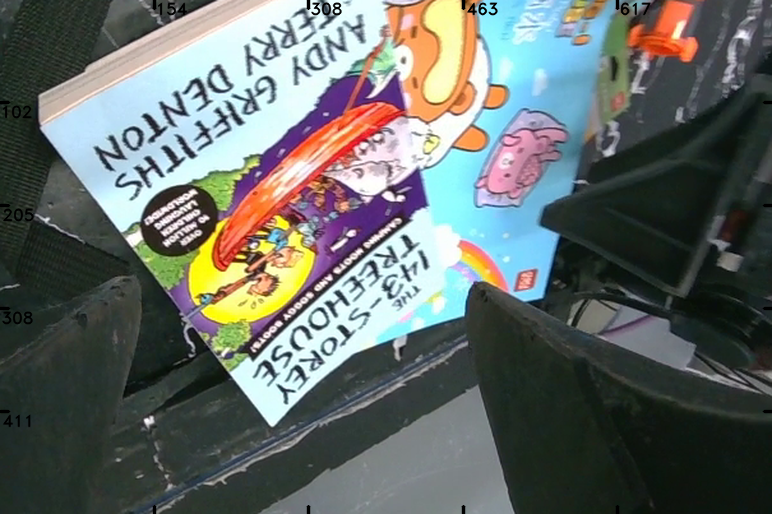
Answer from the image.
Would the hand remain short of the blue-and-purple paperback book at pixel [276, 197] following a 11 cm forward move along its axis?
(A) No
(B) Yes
A
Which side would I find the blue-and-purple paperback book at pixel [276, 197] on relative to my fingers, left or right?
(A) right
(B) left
B
